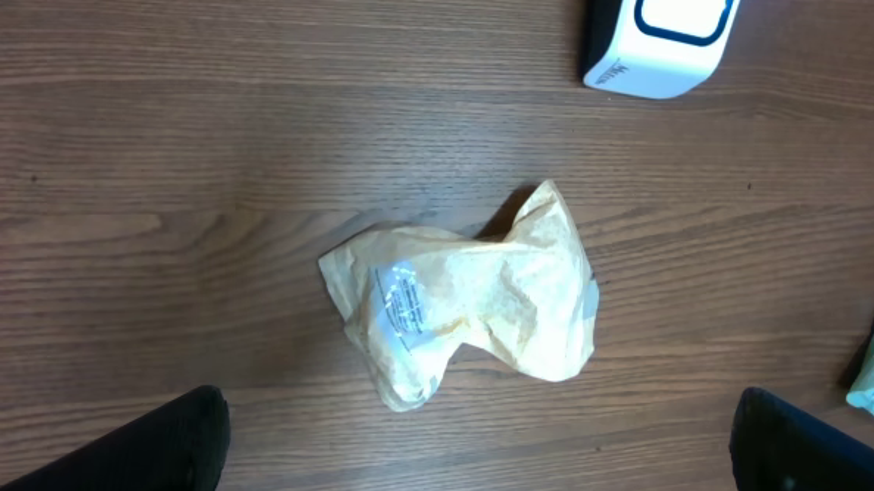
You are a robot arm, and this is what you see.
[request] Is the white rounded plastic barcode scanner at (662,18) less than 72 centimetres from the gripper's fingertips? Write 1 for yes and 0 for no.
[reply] 1
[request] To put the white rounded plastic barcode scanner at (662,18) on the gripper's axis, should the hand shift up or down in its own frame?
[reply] up
